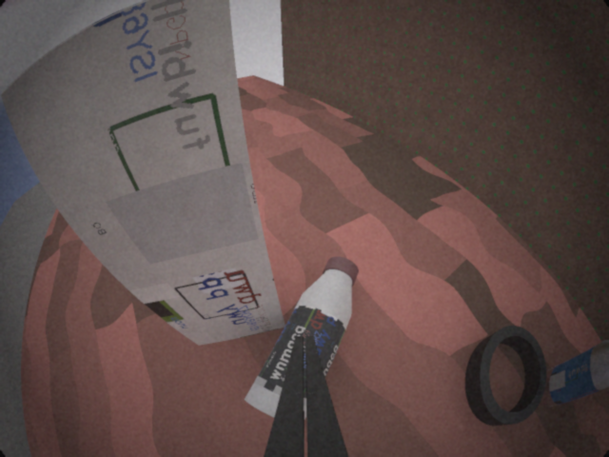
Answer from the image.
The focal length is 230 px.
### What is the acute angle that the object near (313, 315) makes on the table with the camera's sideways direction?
Roughly 65 deg

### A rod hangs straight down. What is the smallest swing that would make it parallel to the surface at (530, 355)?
Roughly 0 deg

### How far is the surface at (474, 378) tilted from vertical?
Roughly 0 deg

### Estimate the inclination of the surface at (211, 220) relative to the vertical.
Roughly 0 deg

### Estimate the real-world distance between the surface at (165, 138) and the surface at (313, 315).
Roughly 14 cm

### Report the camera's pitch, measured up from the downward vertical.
Roughly 43 deg

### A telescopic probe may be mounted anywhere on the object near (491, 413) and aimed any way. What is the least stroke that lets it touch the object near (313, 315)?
Roughly 13 cm

